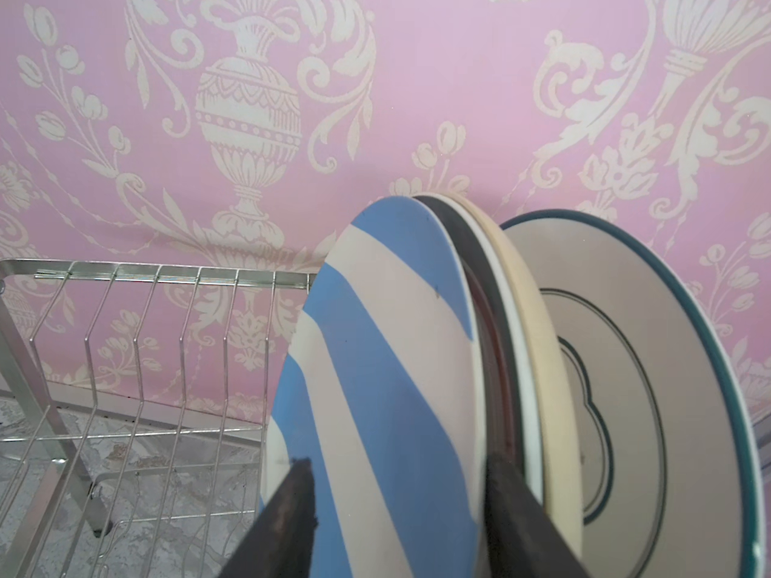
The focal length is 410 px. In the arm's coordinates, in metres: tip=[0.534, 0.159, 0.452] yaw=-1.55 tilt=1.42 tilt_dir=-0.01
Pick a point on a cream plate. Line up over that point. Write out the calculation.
Cream plate: at (524, 308)
Going straight down, the gripper lands at: (352, 576)
Offset right in the picture: about 0.029 m
Offset up in the picture: about 0.031 m
Picture right, in the arm's axes = (cos(yaw), sin(yaw)) = (cos(-1.55), sin(-1.55)) = (0.021, -1.000)
Picture up, in the arm's axes = (-sin(yaw), cos(yaw)) = (1.000, 0.021)
Move = offset right * picture right + offset up * picture up = 0.029 * (0.021, -1.000) + 0.031 * (1.000, 0.021) = (0.032, -0.028) m
Target = tip + move = (0.534, 0.159) + (0.032, -0.028) = (0.566, 0.131) m
Distance to move = sqrt(0.032^2 + (-0.028)^2) = 0.043 m
Already lined up (within 0.02 m)? 0.043 >= 0.02, so no
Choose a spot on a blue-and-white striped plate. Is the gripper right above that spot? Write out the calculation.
Blue-and-white striped plate: at (380, 363)
Going straight down, the gripper lands at: (352, 576)
Offset right in the picture: about 0.000 m
Offset up in the picture: about 0.050 m
Picture right, in the arm's axes = (cos(yaw), sin(yaw)) = (cos(-1.55), sin(-1.55)) = (0.021, -1.000)
Picture up, in the arm's axes = (-sin(yaw), cos(yaw)) = (1.000, 0.021)
Move = offset right * picture right + offset up * picture up = 0.000 * (0.021, -1.000) + 0.050 * (1.000, 0.021) = (0.050, 0.001) m
Target = tip + move = (0.534, 0.159) + (0.050, 0.001) = (0.584, 0.160) m
Distance to move = sqrt(0.050^2 + 0.001^2) = 0.050 m
Lined up (within 0.02 m)? 0.050 >= 0.02, so no
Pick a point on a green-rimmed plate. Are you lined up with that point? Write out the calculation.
Green-rimmed plate: at (664, 363)
Going straight down, the gripper lands at: (352, 576)
Offset right in the picture: about 0.098 m
Offset up in the picture: about 0.048 m
Picture right, in the arm's axes = (cos(yaw), sin(yaw)) = (cos(-1.55), sin(-1.55)) = (0.021, -1.000)
Picture up, in the arm's axes = (-sin(yaw), cos(yaw)) = (1.000, 0.021)
Move = offset right * picture right + offset up * picture up = 0.098 * (0.021, -1.000) + 0.048 * (1.000, 0.021) = (0.050, -0.097) m
Target = tip + move = (0.534, 0.159) + (0.050, -0.097) = (0.584, 0.062) m
Distance to move = sqrt(0.050^2 + (-0.097)^2) = 0.109 m
Lined up (within 0.02 m)? 0.109 >= 0.02, so no
